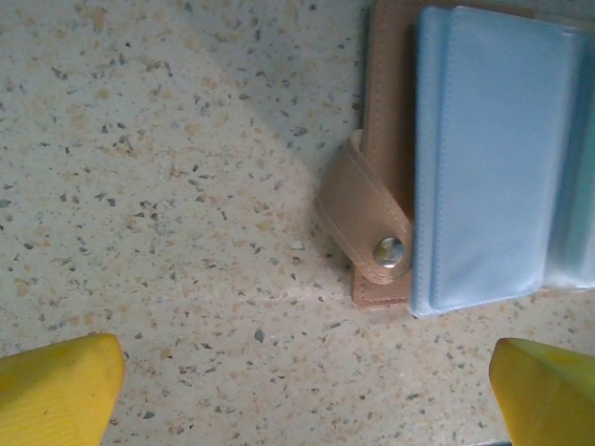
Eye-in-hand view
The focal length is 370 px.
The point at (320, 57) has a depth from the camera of 11.7 cm.
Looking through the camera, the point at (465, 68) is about 11.3 cm away.
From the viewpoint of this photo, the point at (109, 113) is 10.8 cm away.
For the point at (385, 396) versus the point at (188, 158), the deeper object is the point at (385, 396).
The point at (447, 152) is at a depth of 11.7 cm.
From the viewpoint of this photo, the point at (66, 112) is 10.5 cm away.
